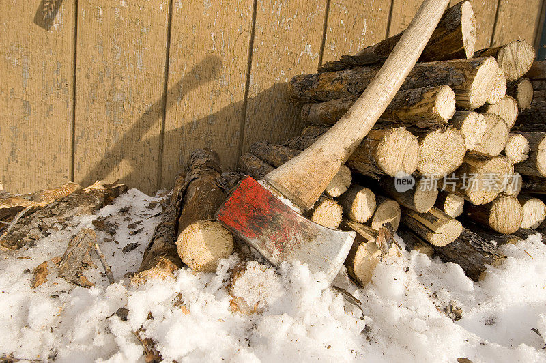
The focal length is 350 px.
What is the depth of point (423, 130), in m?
0.557
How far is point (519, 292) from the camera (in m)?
0.568
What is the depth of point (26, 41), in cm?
75.2
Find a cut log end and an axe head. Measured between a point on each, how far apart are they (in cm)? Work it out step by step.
Cut log end: at (204, 245), depth ≈ 50.4 cm
Axe head: at (282, 230), depth ≈ 48.7 cm
Offset in the image plane ≈ 11.3 cm
Depth offset = 50.4 - 48.7 = 1.7 cm
Distance = sqrt(offset in the image plane^2 + depth offset^2) = sqrt(11.3^2 + 1.7^2) = 11.4 cm
